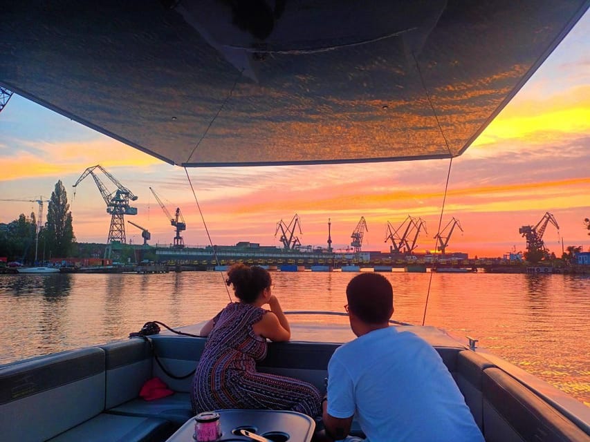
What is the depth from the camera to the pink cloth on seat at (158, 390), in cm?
266.4
